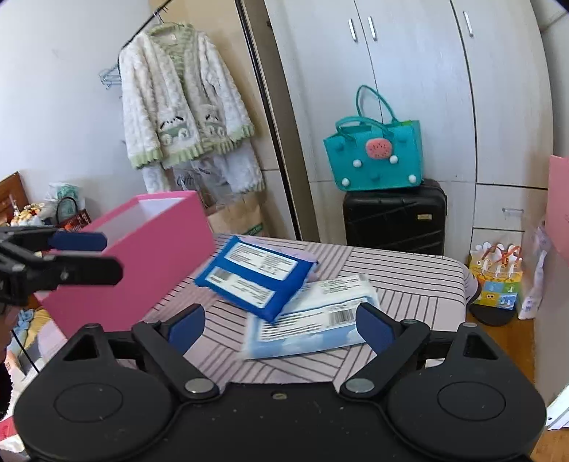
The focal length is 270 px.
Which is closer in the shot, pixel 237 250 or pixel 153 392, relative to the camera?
pixel 153 392

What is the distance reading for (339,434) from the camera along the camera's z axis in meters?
0.04

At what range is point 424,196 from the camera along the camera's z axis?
77.1 cm

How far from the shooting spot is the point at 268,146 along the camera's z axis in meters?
1.30

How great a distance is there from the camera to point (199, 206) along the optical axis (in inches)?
16.28

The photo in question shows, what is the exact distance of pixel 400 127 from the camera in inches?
28.65

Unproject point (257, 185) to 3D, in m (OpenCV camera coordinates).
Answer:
(-0.137, -0.236, 1.379)

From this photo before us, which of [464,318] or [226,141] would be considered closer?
[464,318]

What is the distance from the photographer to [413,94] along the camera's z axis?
787mm

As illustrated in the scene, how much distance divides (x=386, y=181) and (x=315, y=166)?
0.37 metres

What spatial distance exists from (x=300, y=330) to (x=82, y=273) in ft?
0.61

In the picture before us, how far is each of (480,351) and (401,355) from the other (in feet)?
0.10

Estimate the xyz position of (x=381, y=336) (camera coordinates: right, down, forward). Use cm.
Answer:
(3.9, 4.2, 9.9)

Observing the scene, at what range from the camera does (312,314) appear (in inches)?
9.86

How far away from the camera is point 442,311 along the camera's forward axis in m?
0.23

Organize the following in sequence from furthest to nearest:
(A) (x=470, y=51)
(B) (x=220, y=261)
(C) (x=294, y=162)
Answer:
1. (C) (x=294, y=162)
2. (A) (x=470, y=51)
3. (B) (x=220, y=261)

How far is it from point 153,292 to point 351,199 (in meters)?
0.70

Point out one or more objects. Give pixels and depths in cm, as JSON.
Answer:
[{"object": "teal bag", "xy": [373, 154], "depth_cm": 78.1}, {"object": "pink box", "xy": [144, 256], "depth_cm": 32.8}, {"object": "striped table", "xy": [410, 278], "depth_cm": 29.2}, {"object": "black suitcase", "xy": [395, 216], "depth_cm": 81.5}, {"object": "dark blue soft pack", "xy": [256, 276], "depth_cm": 29.2}, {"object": "fluffy jacket", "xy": [176, 99], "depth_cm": 94.3}]
